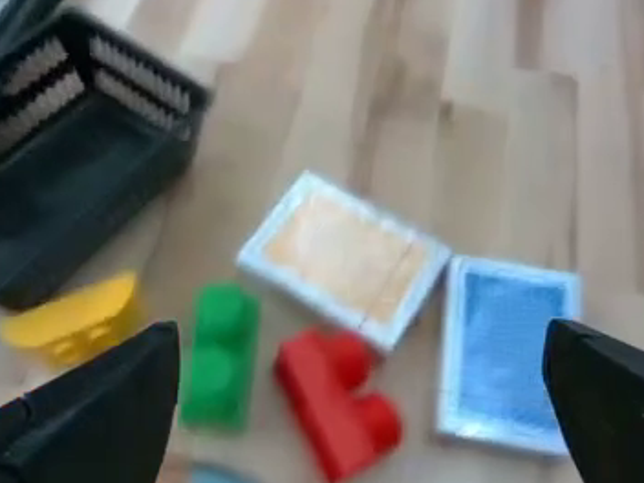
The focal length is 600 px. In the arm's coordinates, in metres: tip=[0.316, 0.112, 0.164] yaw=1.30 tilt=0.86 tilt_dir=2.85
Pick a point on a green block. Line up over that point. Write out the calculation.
Green block: pixel (218, 372)
Going straight down, the gripper lands at: (333, 474)
Error right in the image ~ -0.048 m
Error up in the image ~ 0.040 m
Image right, in the arm's axes = (cos(yaw), sin(yaw)) = (cos(1.30), sin(1.30)) = (0.267, 0.964)
Image up, in the arm's axes = (-sin(yaw), cos(yaw)) = (-0.964, 0.267)
Move = error right * image right + error up * image up = -0.048 * (0.267, 0.964) + 0.040 * (-0.964, 0.267) = (-0.051, -0.036) m
Target = tip + move = (0.316, 0.112) + (-0.051, -0.036) = (0.265, 0.076) m
Distance to move = sqrt((-0.051)**2 + (-0.036)**2) = 0.062 m
Lined up to begin with (within 0.02 m)? 0.062 >= 0.02, so no
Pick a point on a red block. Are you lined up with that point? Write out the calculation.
Red block: pixel (352, 425)
Going straight down, the gripper lands at: (333, 474)
Error right in the image ~ 0.008 m
Error up in the image ~ 0.019 m
Image right, in the arm's axes = (cos(yaw), sin(yaw)) = (cos(1.30), sin(1.30)) = (0.267, 0.964)
Image up, in the arm's axes = (-sin(yaw), cos(yaw)) = (-0.964, 0.267)
Move = error right * image right + error up * image up = 0.008 * (0.267, 0.964) + 0.019 * (-0.964, 0.267) = (-0.016, 0.013) m
Target = tip + move = (0.316, 0.112) + (-0.016, 0.013) = (0.300, 0.125) m
Distance to move = sqrt((-0.016)**2 + 0.013**2) = 0.021 m
Lined up (within 0.02 m)? 0.021 >= 0.02, so no
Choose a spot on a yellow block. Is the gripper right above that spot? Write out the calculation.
Yellow block: pixel (96, 317)
Going straight down, the gripper lands at: (333, 474)
Error right in the image ~ -0.107 m
Error up in the image ~ 0.066 m
Image right, in the arm's axes = (cos(yaw), sin(yaw)) = (cos(1.30), sin(1.30)) = (0.267, 0.964)
Image up, in the arm's axes = (-sin(yaw), cos(yaw)) = (-0.964, 0.267)
Move = error right * image right + error up * image up = -0.107 * (0.267, 0.964) + 0.066 * (-0.964, 0.267) = (-0.092, -0.086) m
Target = tip + move = (0.316, 0.112) + (-0.092, -0.086) = (0.224, 0.026) m
Distance to move = sqrt((-0.092)**2 + (-0.086)**2) = 0.126 m
Lined up (within 0.02 m)? 0.126 >= 0.02, so no
